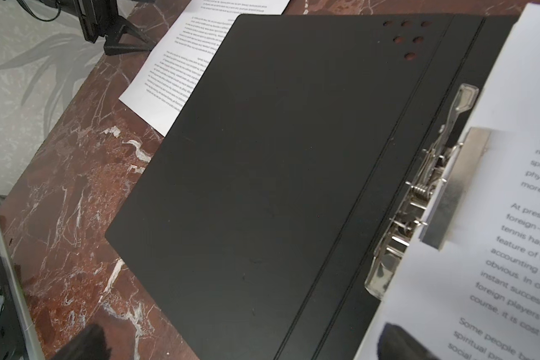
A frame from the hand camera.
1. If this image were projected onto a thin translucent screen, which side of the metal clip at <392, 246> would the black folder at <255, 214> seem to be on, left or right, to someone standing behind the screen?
right
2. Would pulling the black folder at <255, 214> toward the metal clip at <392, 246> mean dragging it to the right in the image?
yes
